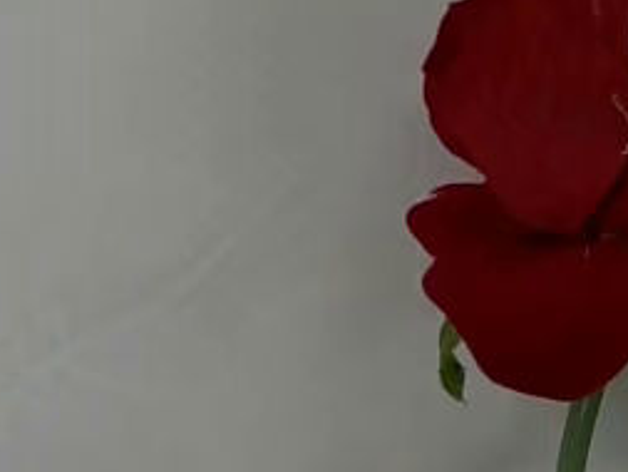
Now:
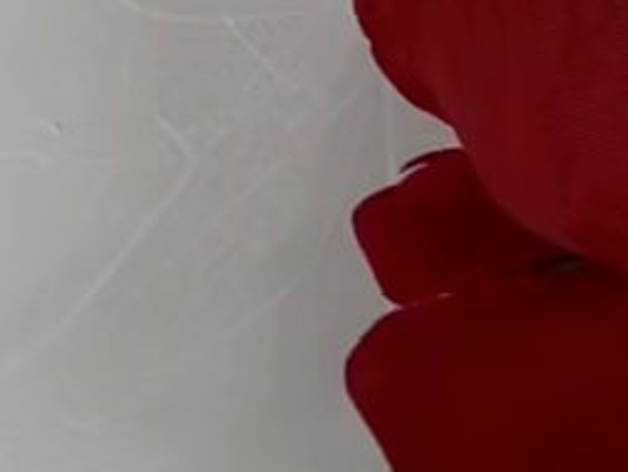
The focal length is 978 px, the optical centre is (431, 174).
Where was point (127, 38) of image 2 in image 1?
[242, 94]
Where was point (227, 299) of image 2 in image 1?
[297, 271]
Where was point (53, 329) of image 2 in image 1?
[173, 285]
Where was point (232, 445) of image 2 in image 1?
[293, 370]
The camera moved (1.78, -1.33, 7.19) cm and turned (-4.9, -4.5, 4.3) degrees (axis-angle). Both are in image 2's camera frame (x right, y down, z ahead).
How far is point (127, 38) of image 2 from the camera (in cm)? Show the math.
Same point in image 1: (242, 94)
Lens distortion: small
Without the rotation = (242, 94) rotated by (4.9, 4.5, -4.3) degrees = (311, 22)
Parallax in x = 311 − 127 = 184 px
Pixels from centre = 311 − 431 = -120 px
Depth = (focal length × move right − pixels from centre × move ahead) / parallax = (978 × 1.78 − (-120) × 7.19) / 184 = (1740.84 − (-862.8)) / 184 = 2603.64 / 184 = 14.2 cm
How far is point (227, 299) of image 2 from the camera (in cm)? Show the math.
Same point in image 1: (297, 271)
Lens distortion: small
Without the rotation = (297, 271) rotated by (4.9, 4.5, -4.3) degrees = (379, 193)
Parallax in x = 379 − 227 = 152 px
Pixels from centre = 379 − 431 = -52 px
Depth = (focal length × move right − pixels from centre × move ahead) / parallax = (978 × 1.78 − (-52) × 7.19) / 152 = (1740.84 − (-373.88)) / 152 = 2114.72 / 152 = 13.9 cm
